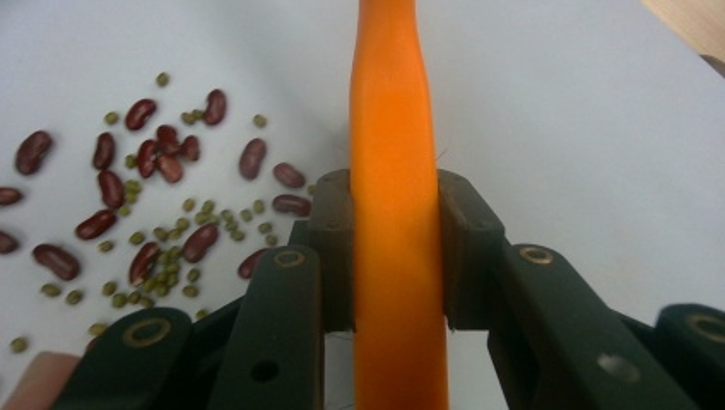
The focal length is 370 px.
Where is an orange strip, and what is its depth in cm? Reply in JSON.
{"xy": [400, 371], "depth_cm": 8.4}
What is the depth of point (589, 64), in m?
0.194
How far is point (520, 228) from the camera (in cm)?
16.7
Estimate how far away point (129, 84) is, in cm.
15.0
